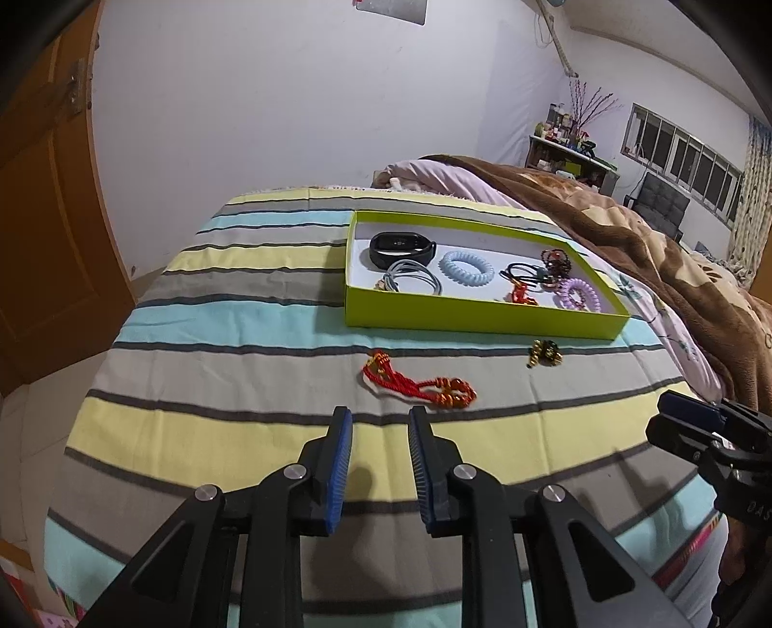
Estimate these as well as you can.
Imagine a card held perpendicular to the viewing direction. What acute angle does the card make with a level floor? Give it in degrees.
Approx. 50 deg
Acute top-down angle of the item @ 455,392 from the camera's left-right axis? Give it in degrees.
Approx. 21 deg
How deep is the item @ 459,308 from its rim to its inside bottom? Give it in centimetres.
Approx. 3.0 cm
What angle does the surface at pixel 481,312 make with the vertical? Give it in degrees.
Approx. 3 deg
